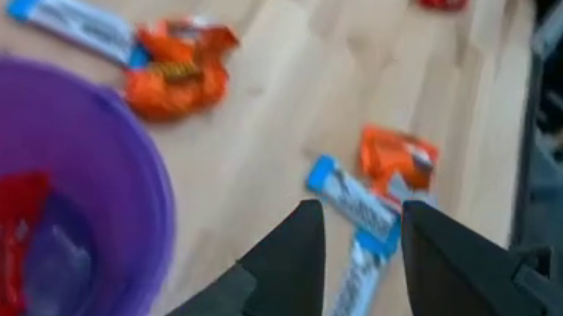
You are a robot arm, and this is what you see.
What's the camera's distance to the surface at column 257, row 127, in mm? About 401 mm.
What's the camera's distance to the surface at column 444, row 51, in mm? About 536 mm.
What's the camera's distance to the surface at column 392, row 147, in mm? About 435 mm.
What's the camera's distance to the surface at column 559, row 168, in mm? About 1671 mm.
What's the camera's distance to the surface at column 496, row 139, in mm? About 521 mm.
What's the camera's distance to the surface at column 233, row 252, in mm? About 357 mm.
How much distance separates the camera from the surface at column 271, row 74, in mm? About 425 mm.
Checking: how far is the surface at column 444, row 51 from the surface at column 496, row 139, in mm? About 113 mm.
